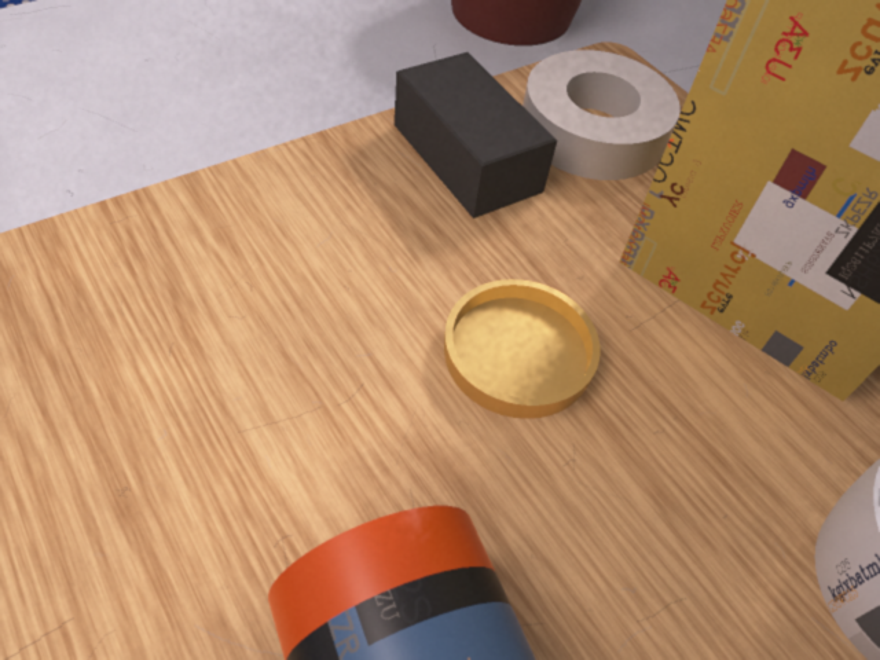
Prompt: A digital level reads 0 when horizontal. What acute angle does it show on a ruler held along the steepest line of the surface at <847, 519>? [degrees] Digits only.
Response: 88

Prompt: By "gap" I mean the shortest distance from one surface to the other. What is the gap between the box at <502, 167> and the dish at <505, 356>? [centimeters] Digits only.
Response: 4

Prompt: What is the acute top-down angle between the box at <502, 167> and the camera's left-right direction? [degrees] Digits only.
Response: 59

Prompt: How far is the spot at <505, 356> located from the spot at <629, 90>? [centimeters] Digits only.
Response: 15

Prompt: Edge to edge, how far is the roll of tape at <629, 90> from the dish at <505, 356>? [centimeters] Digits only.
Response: 7

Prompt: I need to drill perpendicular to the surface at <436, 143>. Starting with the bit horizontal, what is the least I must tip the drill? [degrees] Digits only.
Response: 0

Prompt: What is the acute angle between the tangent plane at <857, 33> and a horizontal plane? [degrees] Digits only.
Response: 90

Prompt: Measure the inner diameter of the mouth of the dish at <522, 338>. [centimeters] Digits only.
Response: 5

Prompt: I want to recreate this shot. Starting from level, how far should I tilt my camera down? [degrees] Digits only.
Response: 52

